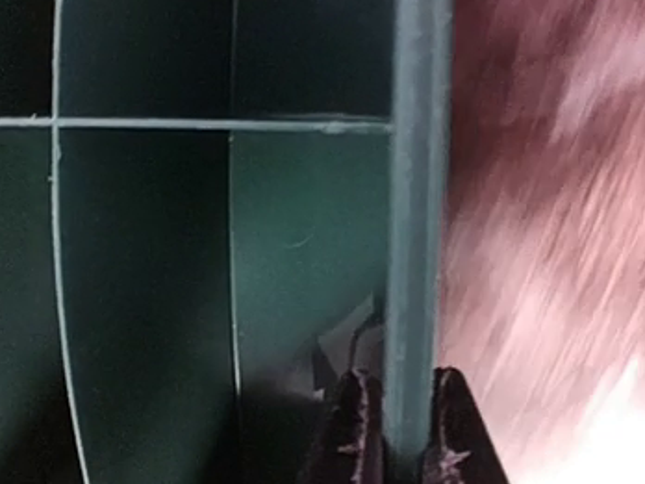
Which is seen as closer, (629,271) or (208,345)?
(629,271)

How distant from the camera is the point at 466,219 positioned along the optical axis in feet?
0.48

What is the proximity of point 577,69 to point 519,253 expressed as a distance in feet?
0.15

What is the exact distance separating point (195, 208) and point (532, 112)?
83mm

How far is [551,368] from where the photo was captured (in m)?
0.15

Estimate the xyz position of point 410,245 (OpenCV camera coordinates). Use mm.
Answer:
(9, 0, 65)

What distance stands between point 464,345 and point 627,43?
0.270ft

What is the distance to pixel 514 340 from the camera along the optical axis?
14.8 centimetres

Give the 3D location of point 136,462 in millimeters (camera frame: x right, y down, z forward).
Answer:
(-44, 52, 139)

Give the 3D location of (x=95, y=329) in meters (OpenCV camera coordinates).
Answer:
(-0.047, 0.019, 0.126)

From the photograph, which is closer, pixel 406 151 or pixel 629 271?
pixel 406 151

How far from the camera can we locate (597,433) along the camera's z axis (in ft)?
0.48

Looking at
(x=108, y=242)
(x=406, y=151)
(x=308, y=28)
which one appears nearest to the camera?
(x=406, y=151)

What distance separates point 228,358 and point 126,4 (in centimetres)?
9.6

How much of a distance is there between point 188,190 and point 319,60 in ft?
0.15

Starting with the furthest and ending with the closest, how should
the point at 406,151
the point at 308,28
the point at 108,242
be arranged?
the point at 308,28, the point at 108,242, the point at 406,151

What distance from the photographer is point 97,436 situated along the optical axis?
12.8 centimetres

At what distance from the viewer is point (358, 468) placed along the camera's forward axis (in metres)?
0.06

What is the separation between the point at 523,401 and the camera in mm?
150

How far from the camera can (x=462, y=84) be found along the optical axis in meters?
0.14

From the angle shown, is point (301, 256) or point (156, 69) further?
point (301, 256)

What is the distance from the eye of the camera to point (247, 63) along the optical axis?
0.16 m
